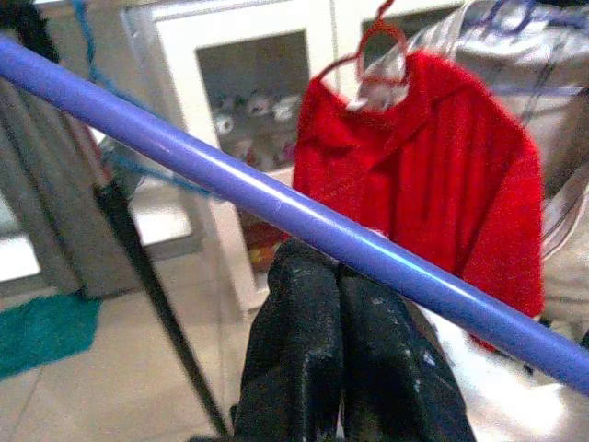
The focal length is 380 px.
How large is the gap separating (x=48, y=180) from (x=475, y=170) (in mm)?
1113

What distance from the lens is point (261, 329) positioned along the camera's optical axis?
0.065 meters

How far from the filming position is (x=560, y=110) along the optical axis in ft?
1.446

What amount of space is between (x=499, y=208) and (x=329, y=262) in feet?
0.958

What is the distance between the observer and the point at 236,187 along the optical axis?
78mm

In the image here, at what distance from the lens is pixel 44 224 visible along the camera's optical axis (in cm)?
109.4

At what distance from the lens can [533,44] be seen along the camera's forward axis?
42.0 centimetres

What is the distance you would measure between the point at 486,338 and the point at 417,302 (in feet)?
0.059

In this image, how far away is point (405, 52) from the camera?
1.166ft

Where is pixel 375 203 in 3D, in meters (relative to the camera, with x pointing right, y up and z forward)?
(0.093, 0.022, 0.452)

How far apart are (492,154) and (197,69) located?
2.095 feet

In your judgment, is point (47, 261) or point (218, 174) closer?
point (218, 174)

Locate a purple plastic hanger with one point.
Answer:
(275, 203)

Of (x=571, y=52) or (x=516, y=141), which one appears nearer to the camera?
(x=516, y=141)

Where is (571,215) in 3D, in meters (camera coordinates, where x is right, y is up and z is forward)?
(0.335, 0.008, 0.455)

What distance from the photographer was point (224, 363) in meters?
1.039

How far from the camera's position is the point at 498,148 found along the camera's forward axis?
1.026 feet

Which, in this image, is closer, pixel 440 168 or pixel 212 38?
pixel 440 168
